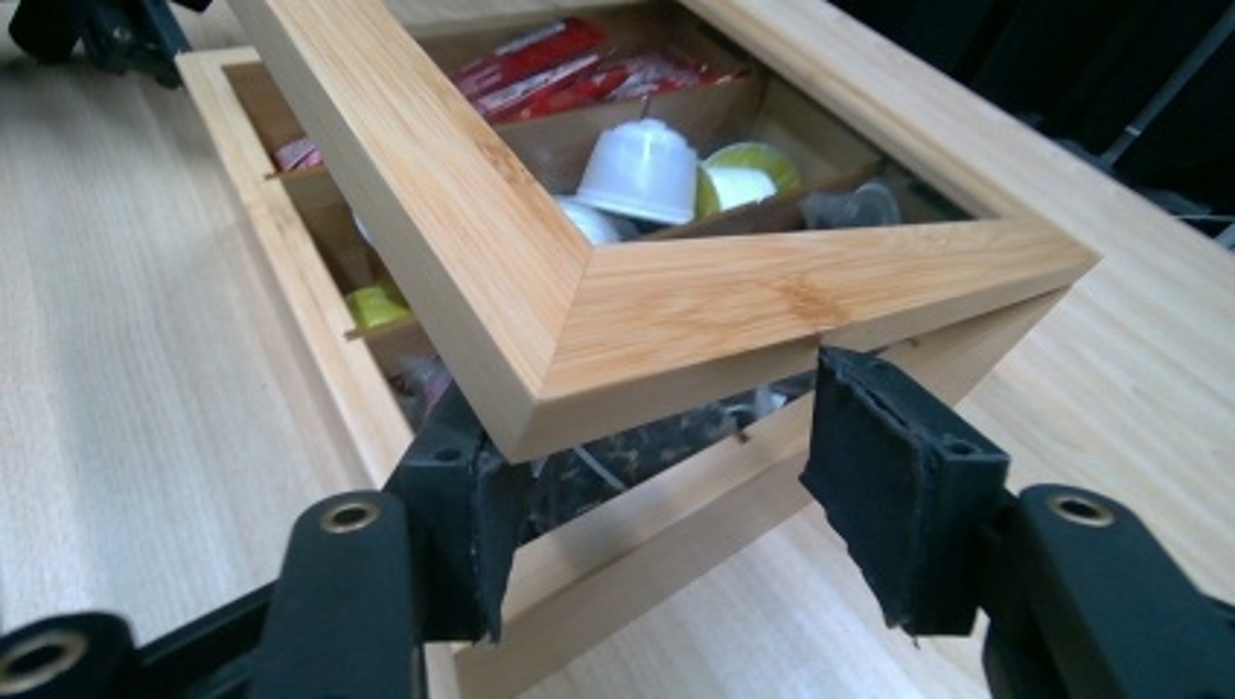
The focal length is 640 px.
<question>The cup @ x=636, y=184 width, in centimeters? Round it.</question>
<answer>approx. 4 cm</answer>
